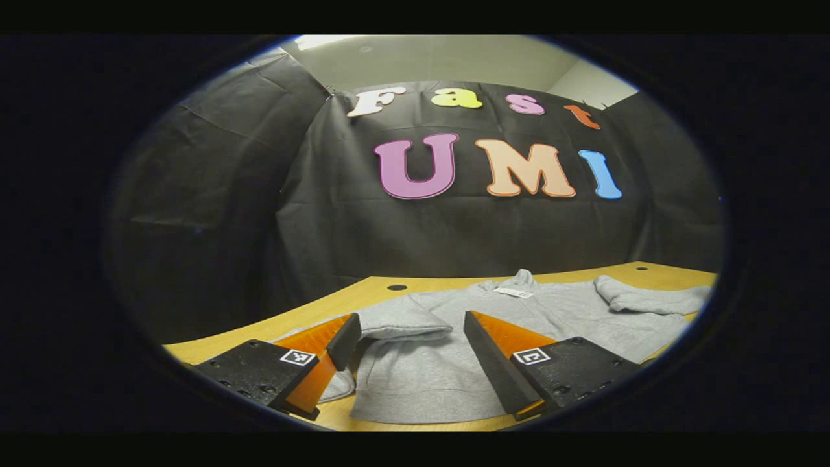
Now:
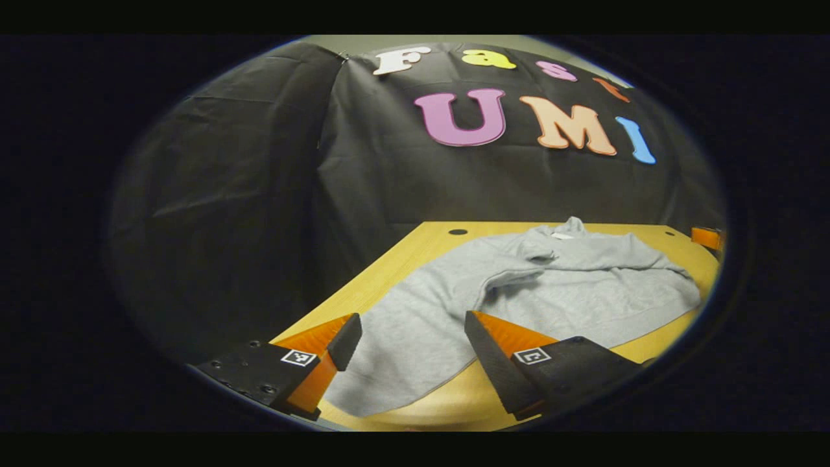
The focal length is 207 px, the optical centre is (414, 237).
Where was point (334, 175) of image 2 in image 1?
[291, 221]
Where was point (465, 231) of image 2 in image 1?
[405, 286]
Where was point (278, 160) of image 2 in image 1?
[240, 196]
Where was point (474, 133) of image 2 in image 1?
[424, 184]
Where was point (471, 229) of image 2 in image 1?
[411, 285]
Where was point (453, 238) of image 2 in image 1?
[389, 292]
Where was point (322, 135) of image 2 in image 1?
[287, 181]
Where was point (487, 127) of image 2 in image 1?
[437, 177]
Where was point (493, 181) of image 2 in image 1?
[440, 235]
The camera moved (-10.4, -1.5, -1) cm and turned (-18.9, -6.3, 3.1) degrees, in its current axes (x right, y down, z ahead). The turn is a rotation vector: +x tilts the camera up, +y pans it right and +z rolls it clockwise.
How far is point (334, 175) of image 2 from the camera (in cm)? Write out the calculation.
In image 1: (291, 221)
Lens distortion: too large to triangulate
Depth by eye ≈ 65.6 cm
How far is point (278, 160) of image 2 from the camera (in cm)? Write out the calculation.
In image 1: (240, 196)
Lens distortion: too large to triangulate
Depth by eye ≈ 44.7 cm
